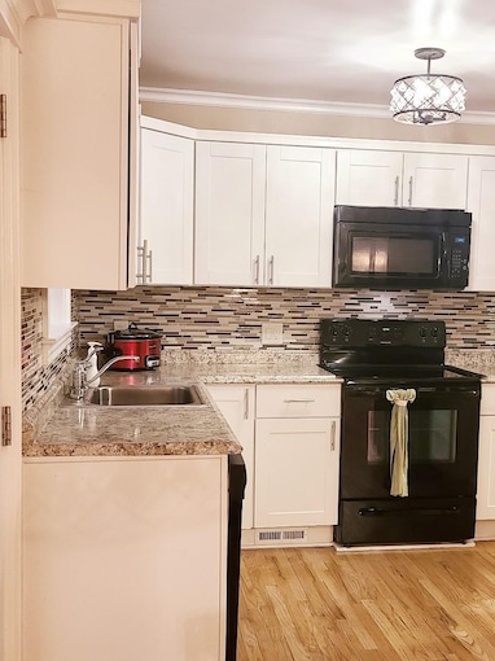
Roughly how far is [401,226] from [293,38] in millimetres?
1330

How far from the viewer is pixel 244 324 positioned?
4.71 m

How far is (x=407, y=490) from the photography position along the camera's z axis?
13.7 ft

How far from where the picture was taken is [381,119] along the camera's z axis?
472 centimetres

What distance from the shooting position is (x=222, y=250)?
4.36 m

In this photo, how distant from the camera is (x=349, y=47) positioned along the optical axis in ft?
11.5

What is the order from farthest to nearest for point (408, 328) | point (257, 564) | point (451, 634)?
point (408, 328) > point (257, 564) > point (451, 634)

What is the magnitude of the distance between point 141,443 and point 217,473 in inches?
9.6

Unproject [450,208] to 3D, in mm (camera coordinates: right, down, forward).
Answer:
(1126, -678, 4495)

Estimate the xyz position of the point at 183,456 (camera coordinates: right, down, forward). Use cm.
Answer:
(-19, 37, 240)

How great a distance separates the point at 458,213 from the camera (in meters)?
4.44

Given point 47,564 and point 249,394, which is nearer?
point 47,564

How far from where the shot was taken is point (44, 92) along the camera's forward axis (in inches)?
93.1

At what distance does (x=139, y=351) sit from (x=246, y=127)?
4.52 feet

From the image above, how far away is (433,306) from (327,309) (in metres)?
0.66

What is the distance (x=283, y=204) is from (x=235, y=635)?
2.48 meters

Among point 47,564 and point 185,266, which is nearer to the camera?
point 47,564

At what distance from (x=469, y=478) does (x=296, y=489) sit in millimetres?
949

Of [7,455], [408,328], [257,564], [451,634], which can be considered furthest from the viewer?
[408,328]

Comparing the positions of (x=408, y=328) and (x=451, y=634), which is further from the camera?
(x=408, y=328)

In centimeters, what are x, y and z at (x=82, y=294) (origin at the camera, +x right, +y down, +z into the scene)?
(-90, -19, 451)

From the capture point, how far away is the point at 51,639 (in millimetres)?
2372

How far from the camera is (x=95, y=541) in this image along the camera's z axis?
2.38 m
